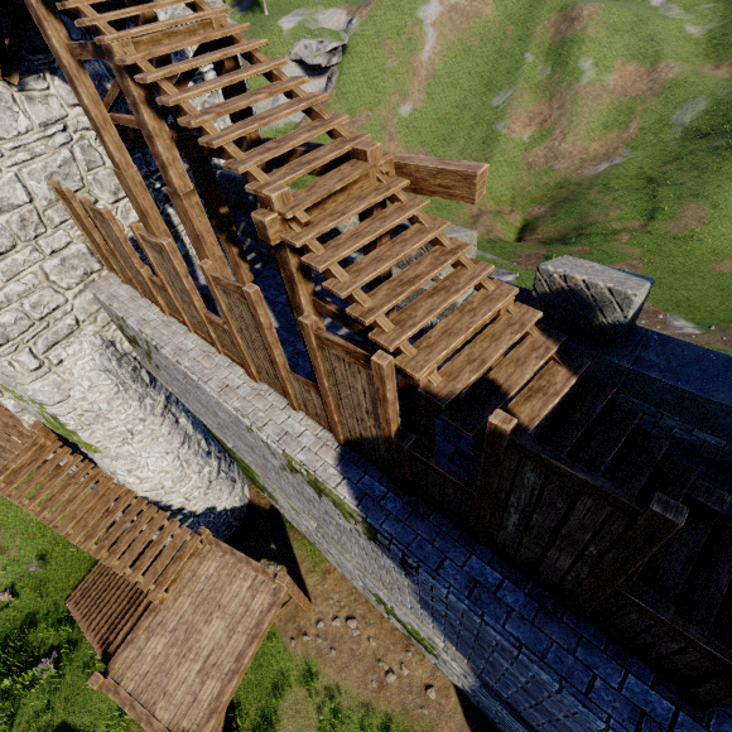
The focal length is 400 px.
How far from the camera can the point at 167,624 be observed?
1074cm

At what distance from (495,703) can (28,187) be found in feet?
47.3

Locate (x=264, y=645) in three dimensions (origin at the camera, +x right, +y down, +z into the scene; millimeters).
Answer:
(-3185, 8676, 12717)

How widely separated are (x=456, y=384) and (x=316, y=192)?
8.63 feet

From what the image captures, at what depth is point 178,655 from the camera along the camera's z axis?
1024cm

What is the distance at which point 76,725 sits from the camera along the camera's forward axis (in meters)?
12.1

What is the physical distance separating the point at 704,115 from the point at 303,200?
53403mm

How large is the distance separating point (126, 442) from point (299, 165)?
9.44m

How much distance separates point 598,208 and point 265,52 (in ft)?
147

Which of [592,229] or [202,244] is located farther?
[592,229]

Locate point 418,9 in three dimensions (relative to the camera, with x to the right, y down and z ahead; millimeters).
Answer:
(6682, -46046, 51032)

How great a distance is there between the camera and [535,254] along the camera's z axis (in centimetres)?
3591

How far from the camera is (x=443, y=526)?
4.63 metres

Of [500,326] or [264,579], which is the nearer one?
[500,326]

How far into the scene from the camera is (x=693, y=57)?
147 ft

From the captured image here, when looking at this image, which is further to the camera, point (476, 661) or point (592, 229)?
point (592, 229)

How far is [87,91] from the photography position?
604 centimetres

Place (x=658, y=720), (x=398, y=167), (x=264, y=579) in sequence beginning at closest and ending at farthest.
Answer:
(x=658, y=720) → (x=398, y=167) → (x=264, y=579)

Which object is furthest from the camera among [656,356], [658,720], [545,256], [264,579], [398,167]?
[545,256]

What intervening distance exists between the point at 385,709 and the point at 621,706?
424 inches

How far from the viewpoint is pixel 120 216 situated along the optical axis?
9431mm

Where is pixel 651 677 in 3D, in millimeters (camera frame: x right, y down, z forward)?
(2425, 2642, 3609)

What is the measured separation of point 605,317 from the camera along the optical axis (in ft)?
19.2
